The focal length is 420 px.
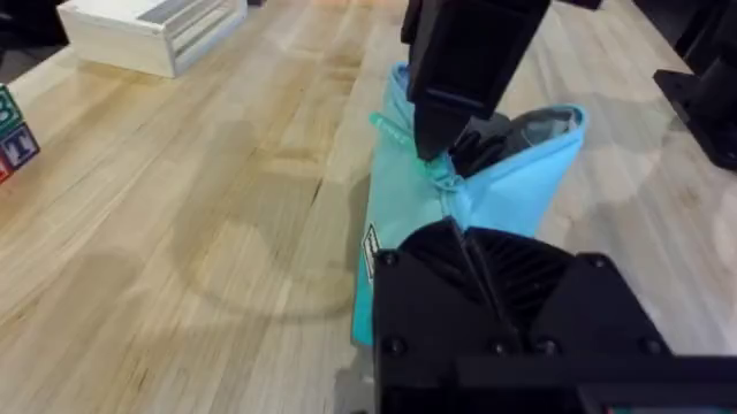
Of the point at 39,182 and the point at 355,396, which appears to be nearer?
the point at 355,396

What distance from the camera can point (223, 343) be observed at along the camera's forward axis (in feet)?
0.792

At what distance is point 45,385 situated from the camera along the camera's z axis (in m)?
0.214

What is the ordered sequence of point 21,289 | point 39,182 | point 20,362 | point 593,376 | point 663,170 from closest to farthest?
point 593,376 < point 20,362 < point 21,289 < point 39,182 < point 663,170

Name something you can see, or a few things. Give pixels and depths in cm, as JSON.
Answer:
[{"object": "white slotted tray", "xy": [150, 29], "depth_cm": 40.9}]

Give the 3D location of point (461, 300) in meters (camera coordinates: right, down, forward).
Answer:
(0.032, 0.029, 0.138)

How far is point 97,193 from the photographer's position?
31.7 cm

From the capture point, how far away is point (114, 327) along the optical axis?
0.792 ft

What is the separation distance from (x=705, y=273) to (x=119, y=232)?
0.444 meters

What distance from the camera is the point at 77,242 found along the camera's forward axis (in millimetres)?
282

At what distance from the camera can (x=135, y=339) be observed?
237 mm

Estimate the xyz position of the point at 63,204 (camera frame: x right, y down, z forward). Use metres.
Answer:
(-0.219, -0.006, 0.305)

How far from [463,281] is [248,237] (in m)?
0.194

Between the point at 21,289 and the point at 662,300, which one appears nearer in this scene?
the point at 21,289

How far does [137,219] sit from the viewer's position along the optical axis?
11.95 inches

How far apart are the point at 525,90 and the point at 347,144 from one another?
0.929ft

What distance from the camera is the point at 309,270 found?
28.8 centimetres

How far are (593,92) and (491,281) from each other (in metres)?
0.528
